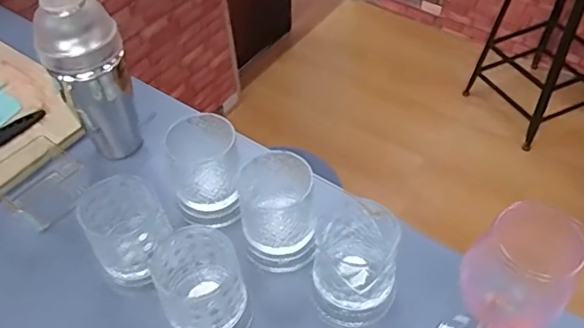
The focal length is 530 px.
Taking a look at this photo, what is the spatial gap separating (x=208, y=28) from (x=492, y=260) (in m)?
1.675

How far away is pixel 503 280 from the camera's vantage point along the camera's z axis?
0.362 m

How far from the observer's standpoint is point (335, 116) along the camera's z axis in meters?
2.110

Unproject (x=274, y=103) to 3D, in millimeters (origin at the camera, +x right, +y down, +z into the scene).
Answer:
(-71, -248, 2181)

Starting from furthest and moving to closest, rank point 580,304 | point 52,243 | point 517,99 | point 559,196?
point 517,99, point 559,196, point 580,304, point 52,243

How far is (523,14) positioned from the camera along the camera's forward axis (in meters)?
2.241

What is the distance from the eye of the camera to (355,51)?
2.239 metres

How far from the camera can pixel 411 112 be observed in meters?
2.135

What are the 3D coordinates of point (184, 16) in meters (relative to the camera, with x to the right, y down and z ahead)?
(-0.355, -0.488, 1.774)

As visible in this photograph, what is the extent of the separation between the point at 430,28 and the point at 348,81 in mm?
525

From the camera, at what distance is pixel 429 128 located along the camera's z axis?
2112mm

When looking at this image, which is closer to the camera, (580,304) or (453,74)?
(580,304)

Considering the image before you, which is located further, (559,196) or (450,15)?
(450,15)

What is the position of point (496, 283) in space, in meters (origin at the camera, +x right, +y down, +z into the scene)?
(0.144, 0.084, 0.366)

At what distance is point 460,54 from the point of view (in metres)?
2.311

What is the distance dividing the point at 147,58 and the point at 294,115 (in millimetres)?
676

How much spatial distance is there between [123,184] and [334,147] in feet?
5.114

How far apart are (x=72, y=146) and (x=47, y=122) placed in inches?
2.12

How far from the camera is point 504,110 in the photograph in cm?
216.9

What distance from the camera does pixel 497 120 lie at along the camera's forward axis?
2.145 meters

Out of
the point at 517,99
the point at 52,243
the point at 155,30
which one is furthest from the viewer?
the point at 517,99

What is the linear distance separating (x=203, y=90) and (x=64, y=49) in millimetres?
1542

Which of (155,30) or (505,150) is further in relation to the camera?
(505,150)
